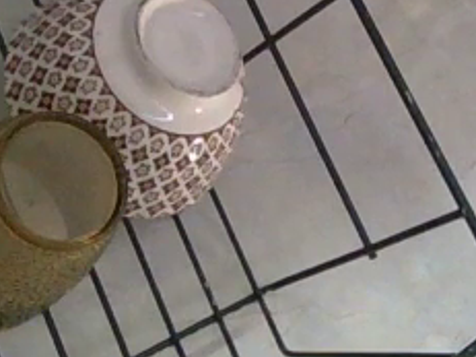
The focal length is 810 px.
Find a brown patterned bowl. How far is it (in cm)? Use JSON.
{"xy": [137, 56], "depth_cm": 33.1}
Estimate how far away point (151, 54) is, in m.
0.329
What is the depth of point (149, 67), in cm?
32.7
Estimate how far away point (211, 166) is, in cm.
36.1
